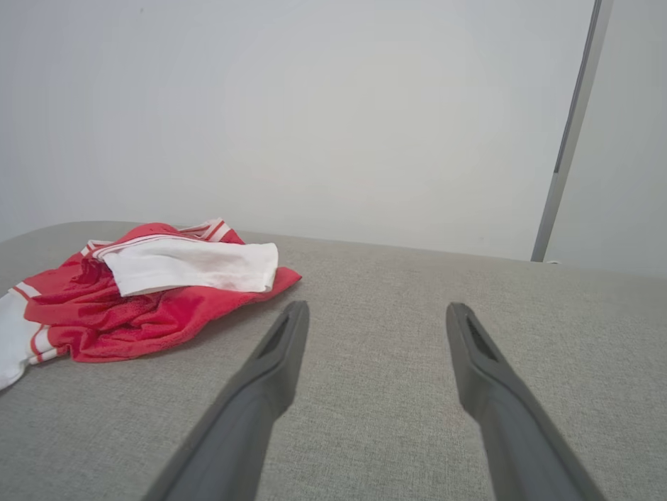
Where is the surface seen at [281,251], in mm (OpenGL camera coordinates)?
(-68, -2, -487)

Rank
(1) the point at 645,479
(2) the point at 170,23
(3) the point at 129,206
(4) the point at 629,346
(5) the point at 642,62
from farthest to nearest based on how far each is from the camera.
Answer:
1. (3) the point at 129,206
2. (2) the point at 170,23
3. (5) the point at 642,62
4. (4) the point at 629,346
5. (1) the point at 645,479

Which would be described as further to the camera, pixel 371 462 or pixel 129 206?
pixel 129 206

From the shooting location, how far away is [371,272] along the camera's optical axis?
41.7 cm

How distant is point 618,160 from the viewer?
596mm

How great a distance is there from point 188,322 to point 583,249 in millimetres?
747

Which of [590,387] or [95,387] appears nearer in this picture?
[590,387]

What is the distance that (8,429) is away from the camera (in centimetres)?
25.3

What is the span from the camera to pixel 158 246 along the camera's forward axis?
333 millimetres

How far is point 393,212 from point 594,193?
395 millimetres

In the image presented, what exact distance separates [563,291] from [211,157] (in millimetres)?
727

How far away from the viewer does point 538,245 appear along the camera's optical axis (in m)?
0.667

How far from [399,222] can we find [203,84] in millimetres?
477

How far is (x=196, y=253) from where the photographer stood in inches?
13.07

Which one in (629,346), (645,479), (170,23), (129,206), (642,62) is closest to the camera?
(645,479)

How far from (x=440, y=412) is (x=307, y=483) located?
0.325 ft

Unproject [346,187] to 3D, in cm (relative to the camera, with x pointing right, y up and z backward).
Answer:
(3.0, 12.9, -73.5)

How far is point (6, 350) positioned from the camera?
0.316 meters

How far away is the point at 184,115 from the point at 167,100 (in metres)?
0.044

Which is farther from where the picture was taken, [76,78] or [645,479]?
[76,78]

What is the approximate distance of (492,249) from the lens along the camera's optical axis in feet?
2.235

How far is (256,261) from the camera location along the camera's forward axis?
33.0 cm

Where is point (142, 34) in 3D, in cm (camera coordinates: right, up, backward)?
(-37.1, 42.1, -74.9)
